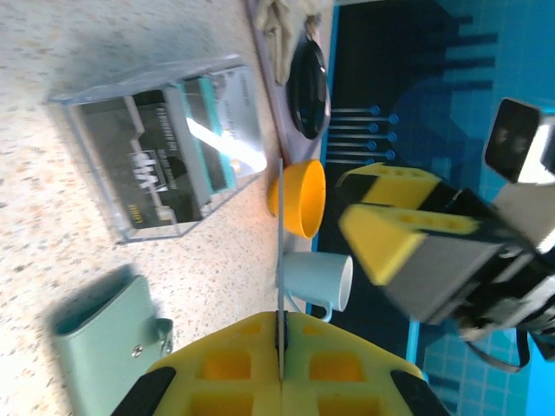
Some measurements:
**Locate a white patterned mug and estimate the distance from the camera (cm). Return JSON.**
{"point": null, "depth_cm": null}

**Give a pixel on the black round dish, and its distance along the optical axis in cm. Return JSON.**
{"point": [308, 77], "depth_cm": 52.0}

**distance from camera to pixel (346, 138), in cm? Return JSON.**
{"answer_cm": 73.4}

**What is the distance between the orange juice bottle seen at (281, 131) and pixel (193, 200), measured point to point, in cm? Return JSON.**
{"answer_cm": null}

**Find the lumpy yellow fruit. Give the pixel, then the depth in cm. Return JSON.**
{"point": null, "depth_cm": null}

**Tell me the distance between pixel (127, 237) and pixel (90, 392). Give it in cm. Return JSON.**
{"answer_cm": 10.2}

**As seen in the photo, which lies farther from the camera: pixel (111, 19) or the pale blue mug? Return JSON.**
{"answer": "pale blue mug"}

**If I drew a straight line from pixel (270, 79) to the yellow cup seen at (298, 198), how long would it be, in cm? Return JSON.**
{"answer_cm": 15.4}

